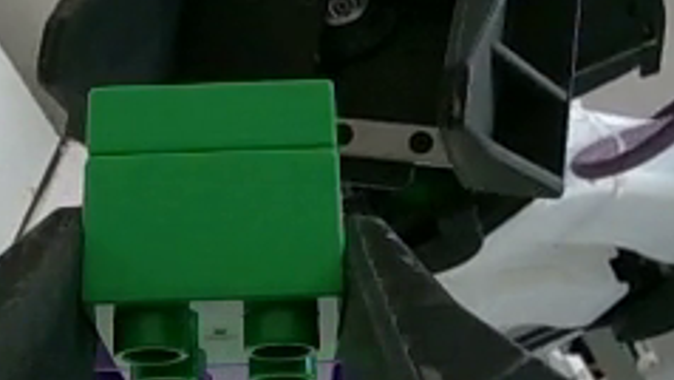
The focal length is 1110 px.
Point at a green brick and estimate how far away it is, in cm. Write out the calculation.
Location: (205, 117)
Opposite edges: (88, 121), (331, 114)
Span in pixels = √((331 − 88)² + (121 − 114)²) = 243 px
Physical span ≈ 3.1 cm
Distance from the camera = focal length × physical span / span in pixels = 1110 × 3.1 / 243 = 14.2 cm
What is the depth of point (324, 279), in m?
0.132
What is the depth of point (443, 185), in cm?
37.3
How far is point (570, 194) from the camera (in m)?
0.472
